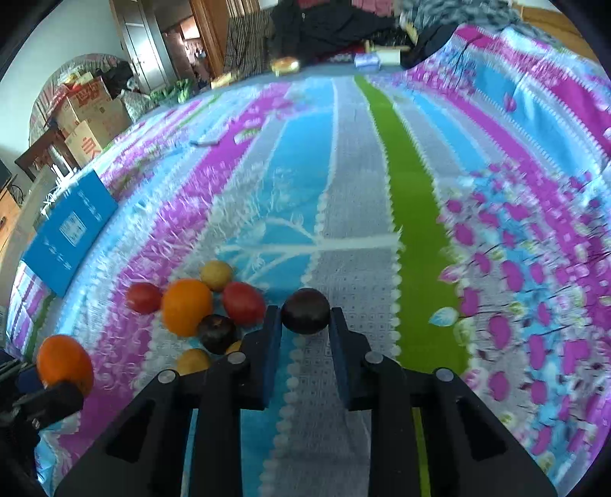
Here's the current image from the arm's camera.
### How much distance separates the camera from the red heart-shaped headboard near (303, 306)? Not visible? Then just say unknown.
unknown

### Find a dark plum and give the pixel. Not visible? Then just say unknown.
(306, 311)

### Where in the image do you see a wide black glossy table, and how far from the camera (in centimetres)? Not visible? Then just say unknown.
unknown

